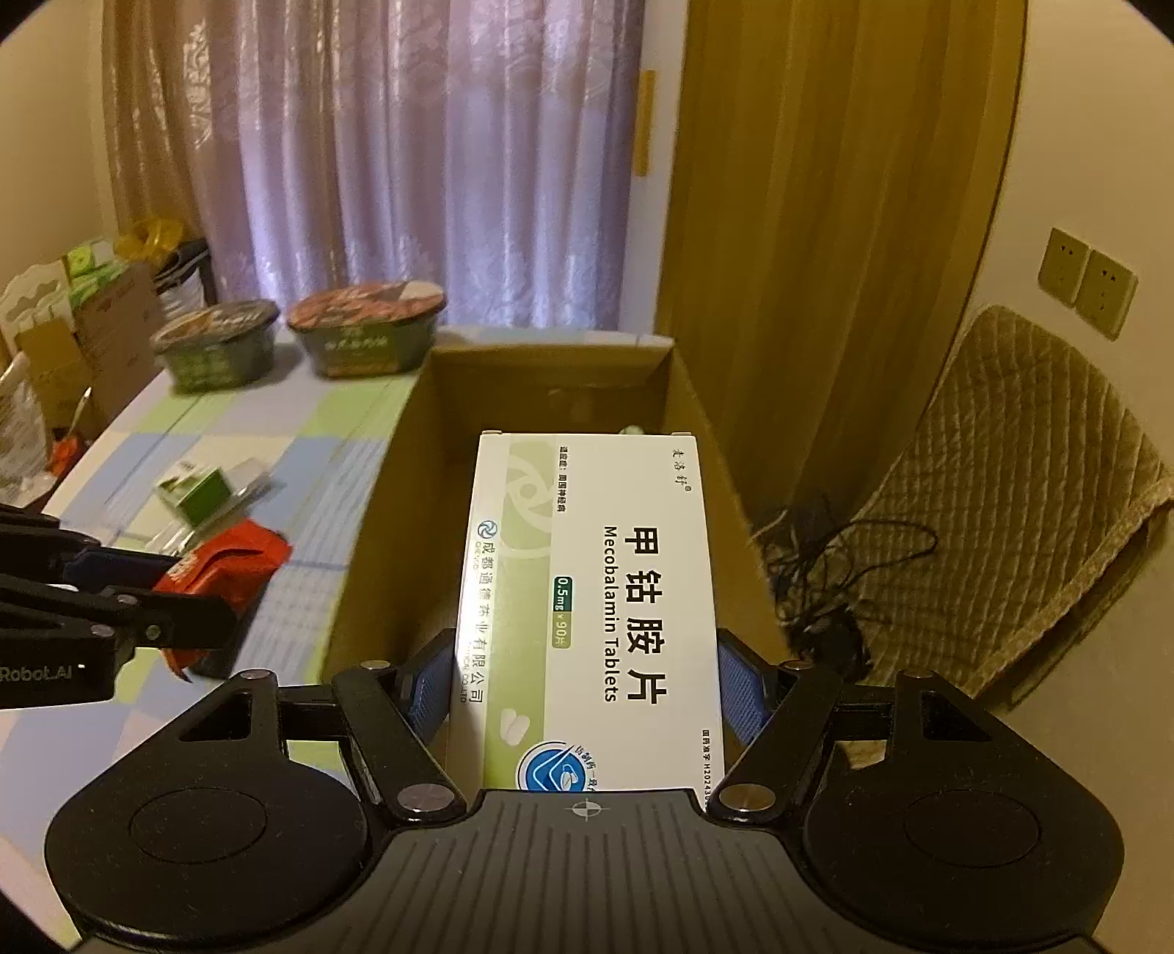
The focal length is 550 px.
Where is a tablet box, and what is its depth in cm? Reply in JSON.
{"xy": [587, 609], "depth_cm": 13.1}
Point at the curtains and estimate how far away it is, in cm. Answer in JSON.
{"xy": [439, 147], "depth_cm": 126.8}
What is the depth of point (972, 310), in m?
0.662
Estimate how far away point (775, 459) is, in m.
0.906
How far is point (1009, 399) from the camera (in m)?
0.535
